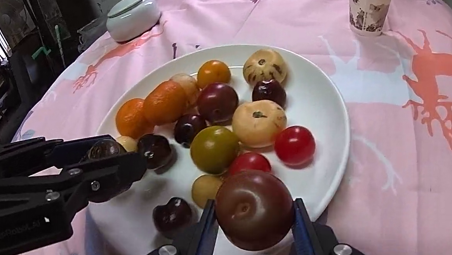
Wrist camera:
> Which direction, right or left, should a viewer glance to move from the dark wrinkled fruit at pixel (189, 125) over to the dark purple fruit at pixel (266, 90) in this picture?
Right.
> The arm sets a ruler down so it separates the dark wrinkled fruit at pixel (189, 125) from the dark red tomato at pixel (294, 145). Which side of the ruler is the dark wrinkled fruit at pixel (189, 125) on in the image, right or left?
Left.
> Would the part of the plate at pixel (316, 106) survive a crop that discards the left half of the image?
Yes.
